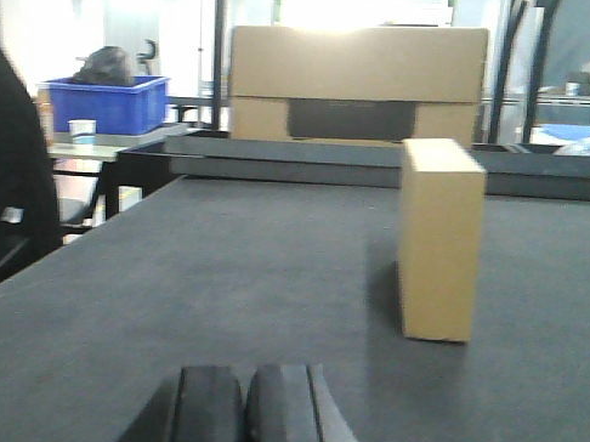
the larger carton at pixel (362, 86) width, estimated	0.21m.
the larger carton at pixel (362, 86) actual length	0.47m.
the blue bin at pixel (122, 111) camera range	1.89m.
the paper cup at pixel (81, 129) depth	1.77m.
